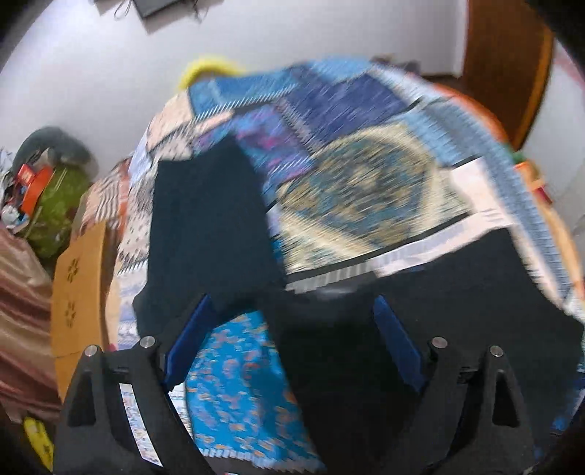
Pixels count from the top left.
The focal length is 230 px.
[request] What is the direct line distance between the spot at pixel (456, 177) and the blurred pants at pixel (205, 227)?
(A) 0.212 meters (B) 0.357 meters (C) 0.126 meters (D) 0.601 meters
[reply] (B) 0.357 meters
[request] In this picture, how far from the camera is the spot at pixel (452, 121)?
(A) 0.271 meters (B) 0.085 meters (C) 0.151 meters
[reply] (A) 0.271 meters
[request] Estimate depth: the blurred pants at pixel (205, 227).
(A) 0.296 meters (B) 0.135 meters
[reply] (A) 0.296 meters
